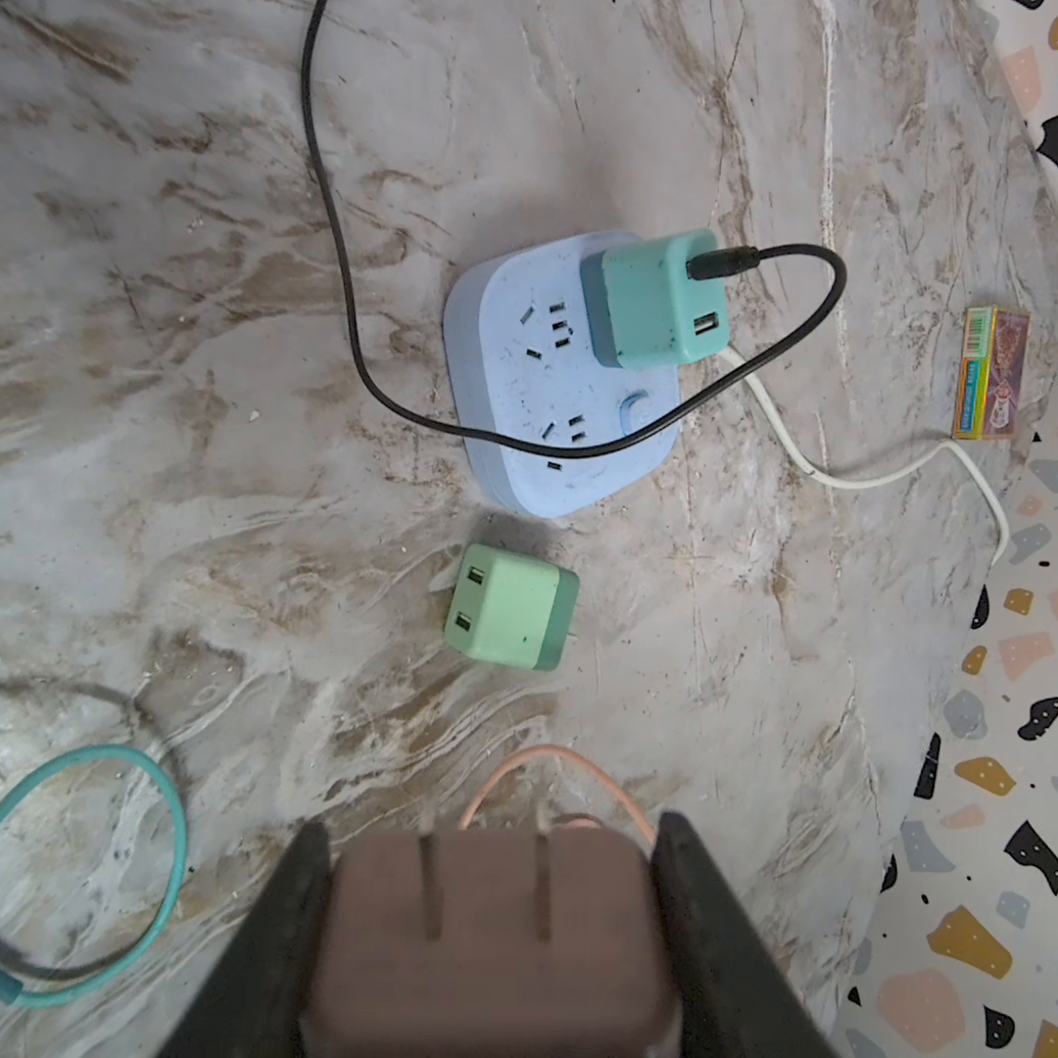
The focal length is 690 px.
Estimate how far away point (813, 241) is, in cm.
38.8
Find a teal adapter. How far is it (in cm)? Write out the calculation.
Position in the image: (656, 310)
Endpoints: (590, 315), (725, 291)
Size in pixels = sqrt((725 - 590)**2 + (315 - 291)**2) = 137 px
True size ~ 4.8 cm
Depth = focal length * true size / size in pixels = 690 * 4.8 / 137 = 24.2 cm
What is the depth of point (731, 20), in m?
0.332
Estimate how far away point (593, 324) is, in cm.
26.4
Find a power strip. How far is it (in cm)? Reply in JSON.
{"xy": [533, 383], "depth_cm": 25.7}
